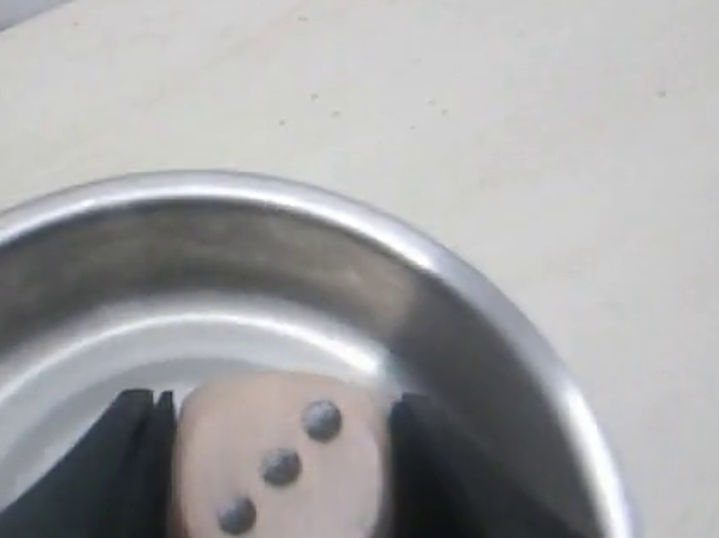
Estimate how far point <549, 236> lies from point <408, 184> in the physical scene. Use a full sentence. The estimated distance from point <549, 236> to point <408, 184> is 4.5 cm.
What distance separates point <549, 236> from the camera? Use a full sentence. Point <549, 236> appears at a camera distance of 26.1 cm.
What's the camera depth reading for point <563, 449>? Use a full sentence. The distance from the camera to point <563, 449> is 18.3 cm.
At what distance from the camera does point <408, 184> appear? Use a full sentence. In camera coordinates, point <408, 184> has a depth of 26.3 cm.
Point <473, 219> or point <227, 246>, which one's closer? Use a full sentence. Checking point <227, 246> against point <473, 219>, the one with less depth is point <227, 246>.
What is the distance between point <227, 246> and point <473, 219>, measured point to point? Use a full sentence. The segment joining point <227, 246> and point <473, 219> has a length of 8.3 cm.
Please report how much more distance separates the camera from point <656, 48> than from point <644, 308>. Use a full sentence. Behind point <644, 308>, at a greater camera distance, sits point <656, 48>, by 4.7 cm.
